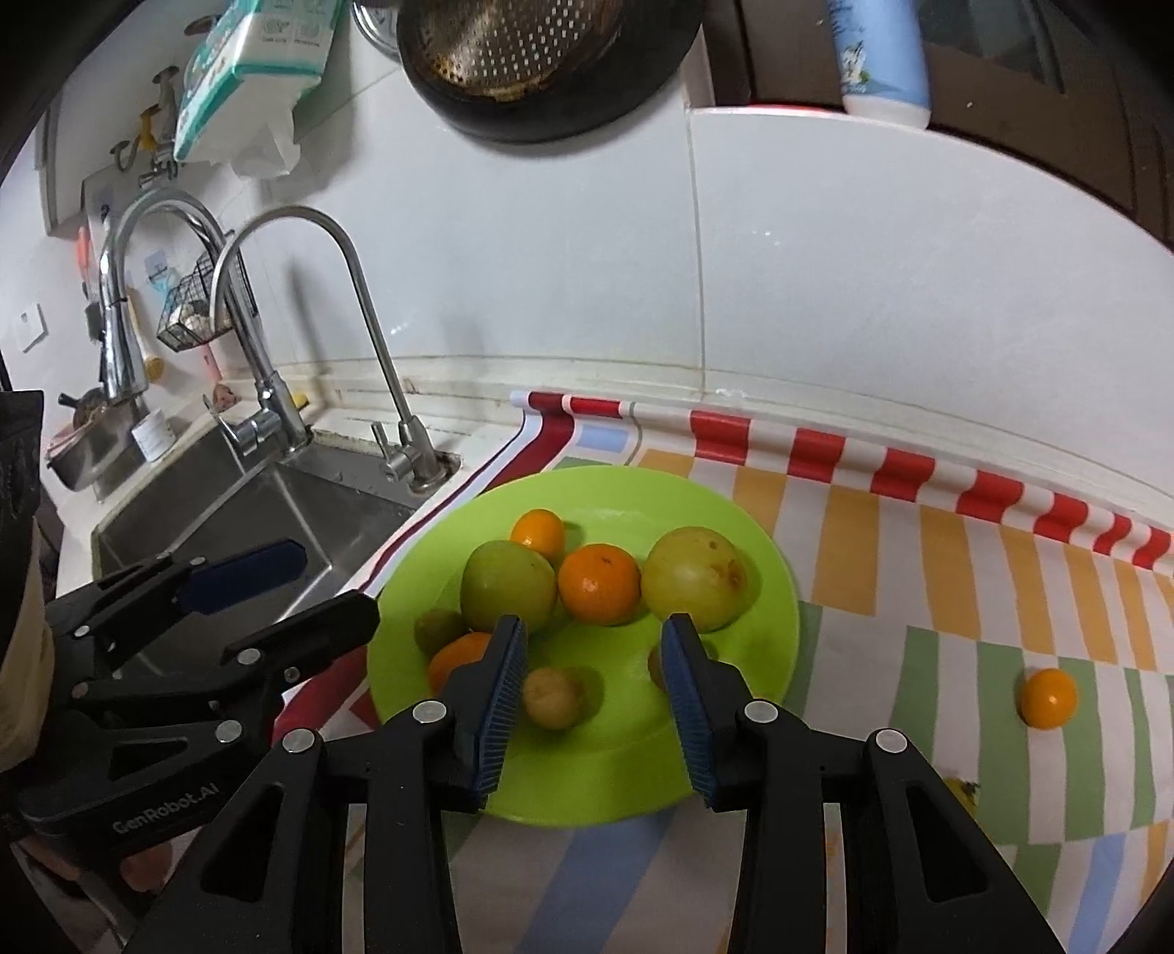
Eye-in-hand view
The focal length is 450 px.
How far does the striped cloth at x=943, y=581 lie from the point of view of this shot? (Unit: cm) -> 21.0
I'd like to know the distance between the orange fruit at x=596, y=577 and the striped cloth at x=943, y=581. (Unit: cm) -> 21.0
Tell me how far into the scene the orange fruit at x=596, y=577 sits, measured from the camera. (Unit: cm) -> 20.8
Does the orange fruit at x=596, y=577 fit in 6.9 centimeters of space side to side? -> yep
